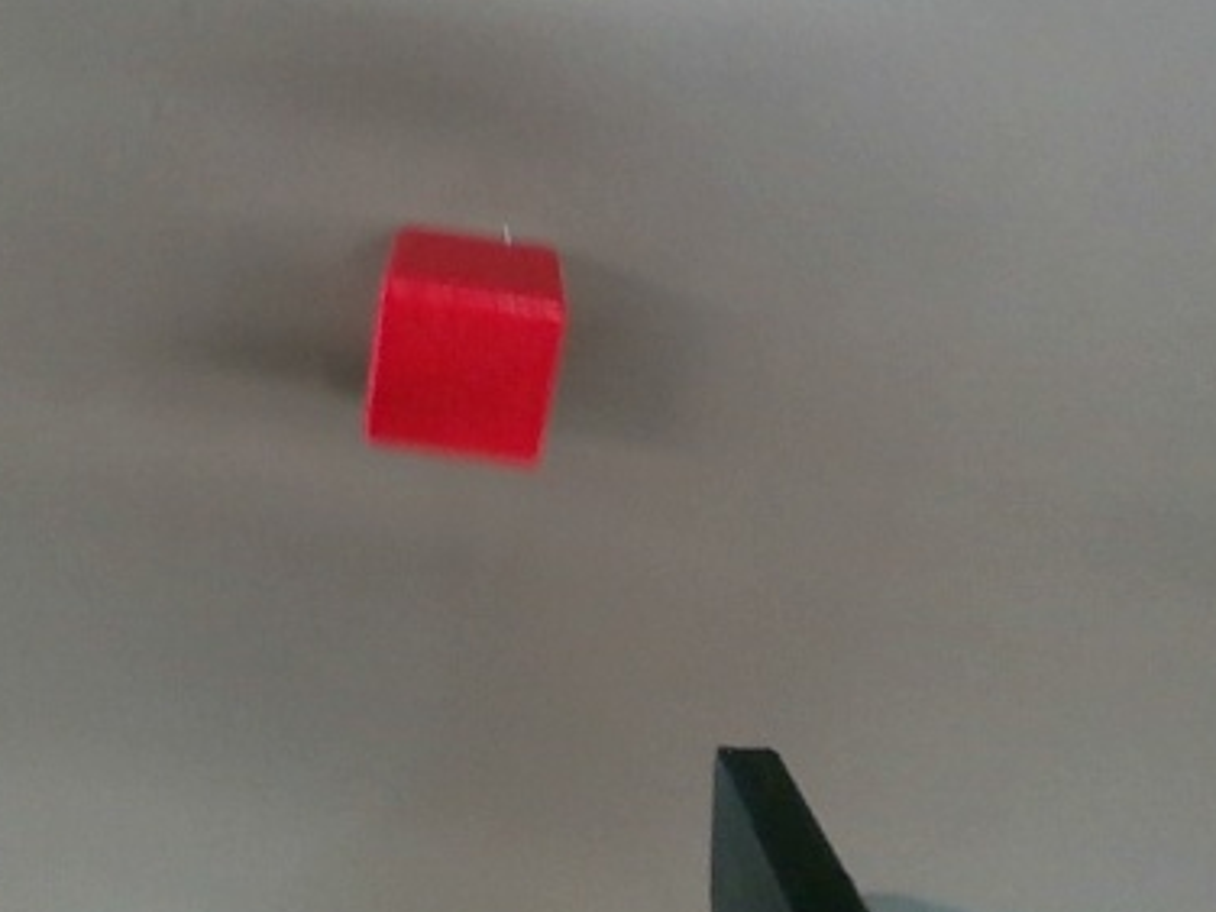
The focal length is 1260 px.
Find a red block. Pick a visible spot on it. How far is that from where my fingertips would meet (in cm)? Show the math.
Where the fingertips would meet: pixel (348, 775), depth ≈ 16.4 cm
Red block: pixel (470, 318), depth ≈ 33.0 cm
Forward = object depth - fingertip depth = 33.0 - 16.4 = 16.6 cm
Right of the fingertips ≈ 2.2 cm
Down from the fingertips ≈ -5.8 cm
Straight-line distance = sqrt(forward^2 + right^2 + down^2) = sqrt(16.6^2 + 2.2^2 + (-5.8)^2) = 17.7 cm
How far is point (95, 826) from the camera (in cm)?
46.3
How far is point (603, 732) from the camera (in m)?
0.437
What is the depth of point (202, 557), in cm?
41.8
